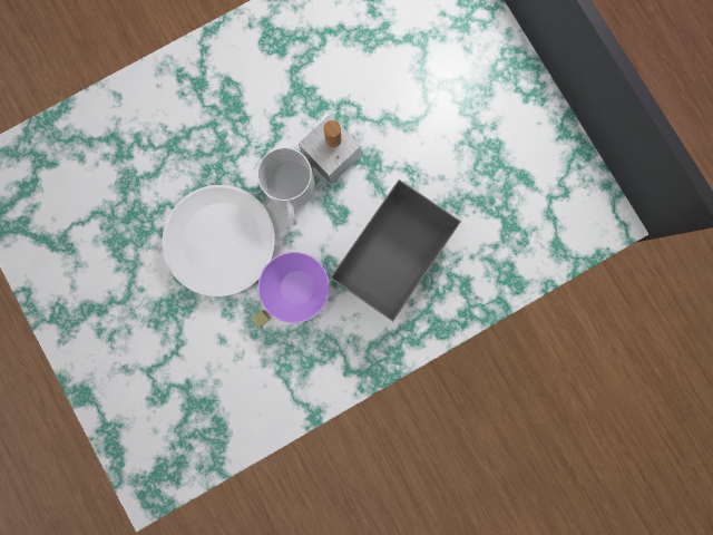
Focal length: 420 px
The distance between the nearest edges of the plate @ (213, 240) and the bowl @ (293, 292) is 0.010m.
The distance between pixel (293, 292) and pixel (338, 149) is 0.259m.
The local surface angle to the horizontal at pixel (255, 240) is 2°.
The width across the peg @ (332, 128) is 0.027m.
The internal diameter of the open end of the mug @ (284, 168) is 0.086m.
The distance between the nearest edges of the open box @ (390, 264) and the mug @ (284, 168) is 0.103m.
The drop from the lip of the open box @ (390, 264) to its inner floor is 0.081m.
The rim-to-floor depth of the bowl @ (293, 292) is 0.043m.
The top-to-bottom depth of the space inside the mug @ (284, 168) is 0.067m.
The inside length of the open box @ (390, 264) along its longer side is 0.191m.
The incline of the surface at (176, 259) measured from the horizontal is 38°.
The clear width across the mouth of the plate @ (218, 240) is 0.187m.
